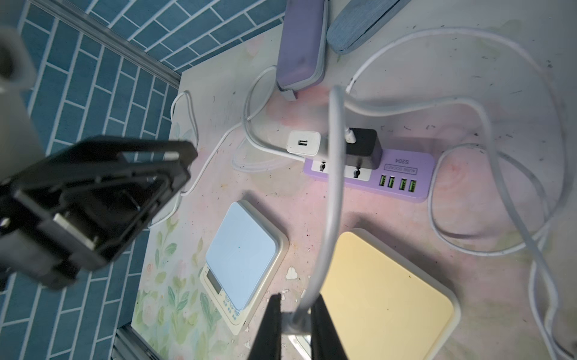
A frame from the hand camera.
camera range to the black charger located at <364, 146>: 21.2 centimeters.
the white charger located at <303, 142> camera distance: 23.5 centimeters.
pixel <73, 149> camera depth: 12.2 centimeters.
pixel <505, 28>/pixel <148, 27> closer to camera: Pixel <505, 28>.
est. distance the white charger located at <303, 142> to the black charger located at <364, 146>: 6.7 centimeters.
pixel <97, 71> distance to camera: 51.2 centimeters.
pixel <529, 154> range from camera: 20.3 centimeters.
